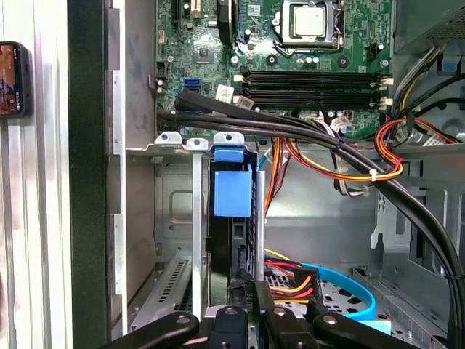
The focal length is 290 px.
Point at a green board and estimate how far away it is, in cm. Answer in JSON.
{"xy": [367, 17], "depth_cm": 29.7}
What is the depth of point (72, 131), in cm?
14.5
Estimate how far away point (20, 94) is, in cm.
30.0
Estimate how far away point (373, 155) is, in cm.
30.8
